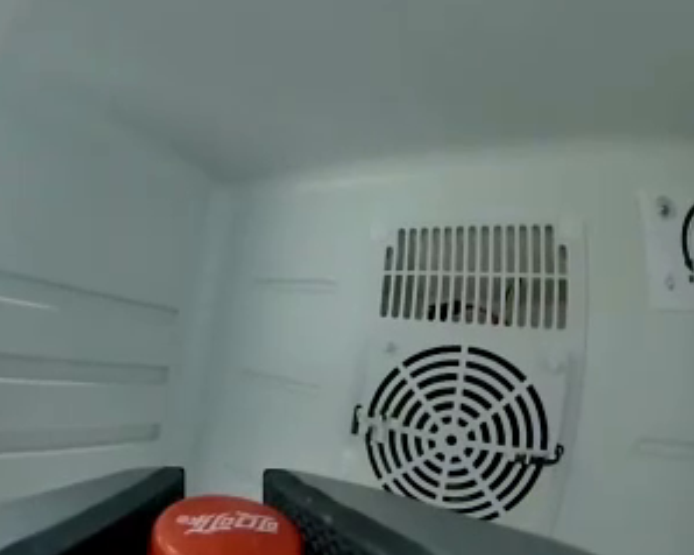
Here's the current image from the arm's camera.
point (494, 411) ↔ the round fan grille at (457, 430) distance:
0.02 m
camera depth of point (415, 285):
0.19 m
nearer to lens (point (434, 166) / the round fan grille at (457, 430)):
the round fan grille at (457, 430)
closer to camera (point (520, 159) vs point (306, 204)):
point (520, 159)
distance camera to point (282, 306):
0.22 m
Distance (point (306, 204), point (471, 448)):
0.17 m
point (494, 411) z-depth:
0.17 m
